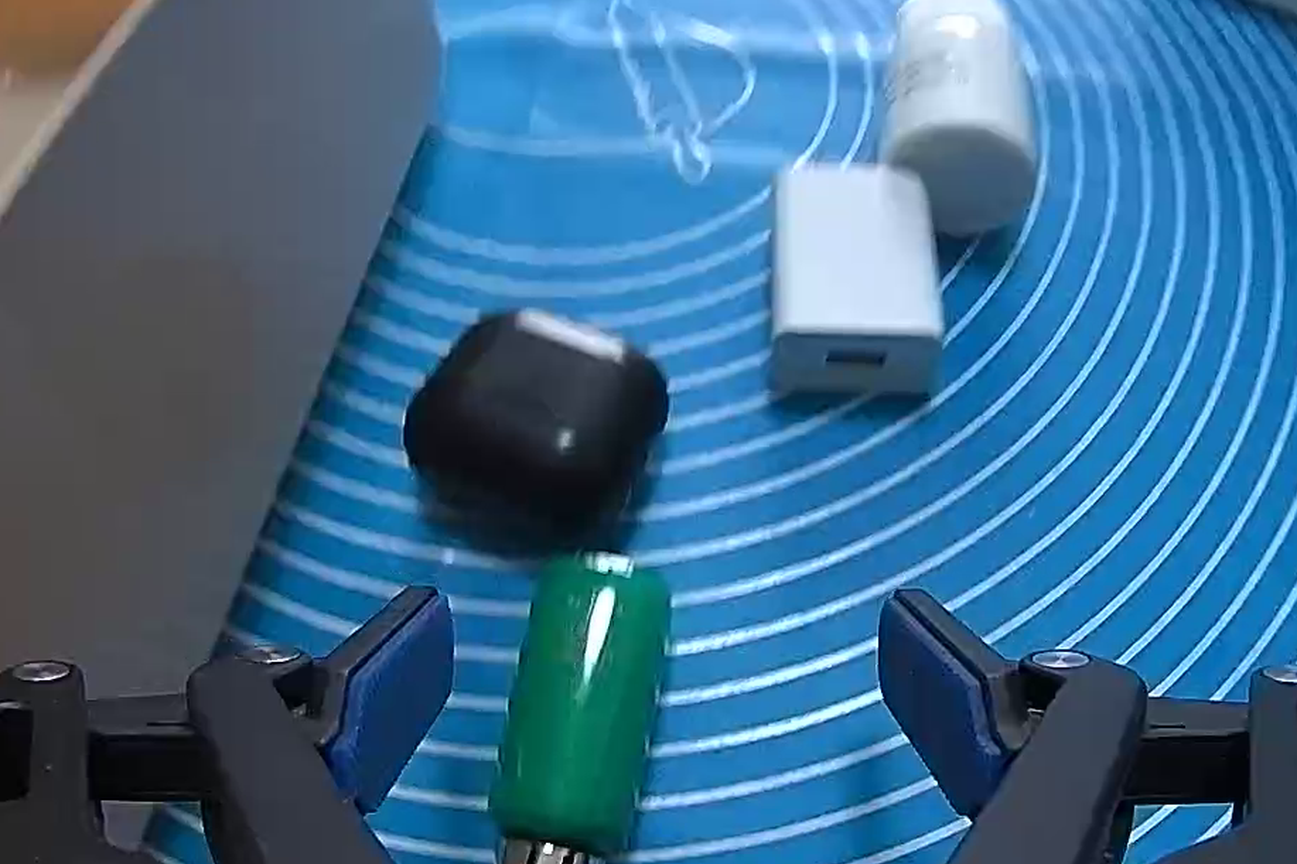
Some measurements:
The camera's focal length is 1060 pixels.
Question: Taking min over x of the image's centre point and the white charger at x=856, y=289, which would be picked, the object or the centre?
a) the centre
b) the object
Answer: a

Question: Suppose the wrist-camera picture is spun 180 degrees. Of the green cylinder at x=583, y=706 or the white charger at x=856, y=289, which ends up closer to the image's bottom?
a) the white charger
b) the green cylinder
Answer: a

Question: Which is nearer the left edge of the frame, the green cylinder at x=583, y=706 or the white bottle at x=958, y=126?
a) the green cylinder
b) the white bottle
Answer: a

